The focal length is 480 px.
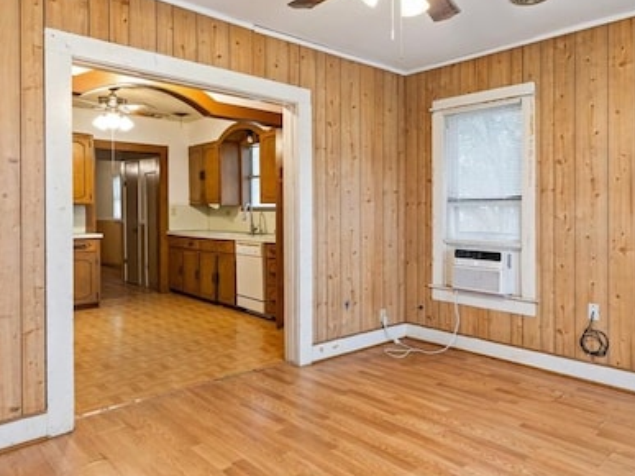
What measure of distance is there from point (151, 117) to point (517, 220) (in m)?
5.65

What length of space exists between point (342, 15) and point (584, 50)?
1.73m

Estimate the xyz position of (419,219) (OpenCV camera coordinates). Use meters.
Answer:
(0.97, -0.18, 4.40)

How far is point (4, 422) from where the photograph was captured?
8.68 ft

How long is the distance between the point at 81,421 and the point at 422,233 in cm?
290

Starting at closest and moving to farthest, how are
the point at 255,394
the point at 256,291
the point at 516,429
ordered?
the point at 516,429, the point at 255,394, the point at 256,291

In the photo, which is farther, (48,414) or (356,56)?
(356,56)

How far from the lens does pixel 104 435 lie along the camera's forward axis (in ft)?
9.09

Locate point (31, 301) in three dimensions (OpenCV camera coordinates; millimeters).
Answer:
(-1440, 318, 2706)

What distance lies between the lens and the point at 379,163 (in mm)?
4333

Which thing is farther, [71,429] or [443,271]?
[443,271]

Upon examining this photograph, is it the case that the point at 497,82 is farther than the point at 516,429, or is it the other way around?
the point at 497,82

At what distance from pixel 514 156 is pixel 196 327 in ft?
11.7

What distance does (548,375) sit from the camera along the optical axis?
3.38m

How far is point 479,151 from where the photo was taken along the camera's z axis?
3914 millimetres

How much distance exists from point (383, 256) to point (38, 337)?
8.73 feet

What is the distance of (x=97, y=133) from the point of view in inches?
277

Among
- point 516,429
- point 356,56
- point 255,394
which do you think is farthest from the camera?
point 356,56

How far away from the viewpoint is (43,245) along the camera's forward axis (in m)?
2.73

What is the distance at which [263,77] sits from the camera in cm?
353

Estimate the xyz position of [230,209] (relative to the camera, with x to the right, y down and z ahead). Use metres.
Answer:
(-1.27, -0.45, 7.57)

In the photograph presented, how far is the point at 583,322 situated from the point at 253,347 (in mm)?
2730

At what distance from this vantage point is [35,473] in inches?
95.3
